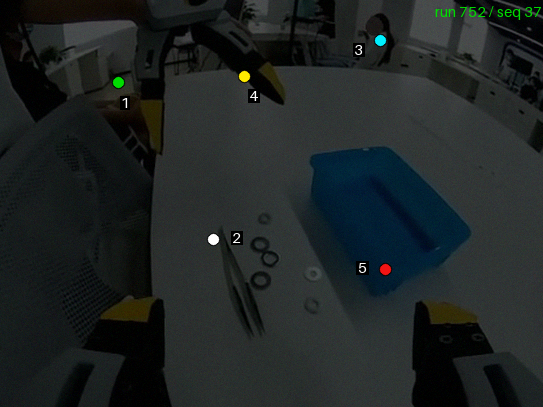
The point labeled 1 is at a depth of 3266 millimeters.
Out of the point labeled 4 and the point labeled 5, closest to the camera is the point labeled 5.
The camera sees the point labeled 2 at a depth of 256 millimeters.
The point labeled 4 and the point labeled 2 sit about 178 millimeters from each other.
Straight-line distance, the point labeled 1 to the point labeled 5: 4567 millimeters.
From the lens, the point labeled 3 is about 1695 millimeters away.
